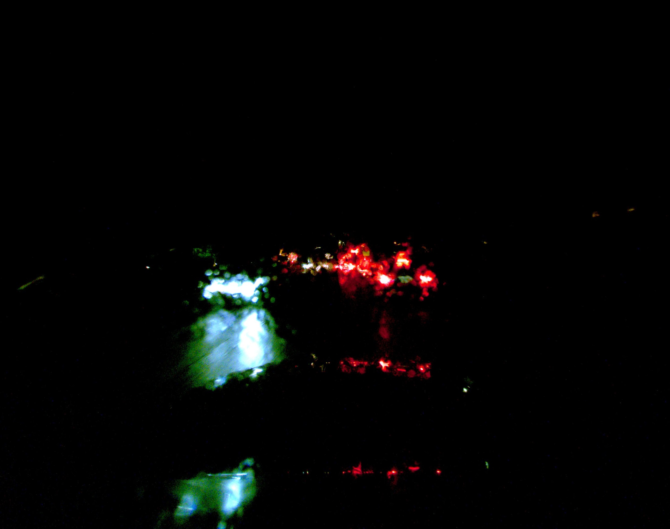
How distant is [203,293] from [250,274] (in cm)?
309

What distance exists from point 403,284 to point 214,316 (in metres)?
6.42

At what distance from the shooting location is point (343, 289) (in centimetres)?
1459

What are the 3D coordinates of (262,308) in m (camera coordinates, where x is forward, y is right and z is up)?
(8.74, -2.69, -1.55)

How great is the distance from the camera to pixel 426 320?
263 inches

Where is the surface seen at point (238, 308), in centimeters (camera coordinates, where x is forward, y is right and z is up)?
(1038, -417, -184)

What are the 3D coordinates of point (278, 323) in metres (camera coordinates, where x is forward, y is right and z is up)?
(6.82, -1.67, -1.61)

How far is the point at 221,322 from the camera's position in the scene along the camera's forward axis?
672 centimetres

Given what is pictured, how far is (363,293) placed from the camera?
12.7 m

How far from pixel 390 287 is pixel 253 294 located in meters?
5.77

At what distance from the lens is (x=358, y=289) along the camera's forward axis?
47.7 feet

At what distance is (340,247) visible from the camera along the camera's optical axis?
64.3 m

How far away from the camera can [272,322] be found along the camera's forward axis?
22.1 ft

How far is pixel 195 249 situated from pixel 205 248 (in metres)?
1.87

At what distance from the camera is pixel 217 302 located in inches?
402

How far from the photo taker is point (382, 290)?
9.36 metres

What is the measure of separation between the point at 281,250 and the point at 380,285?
170 feet
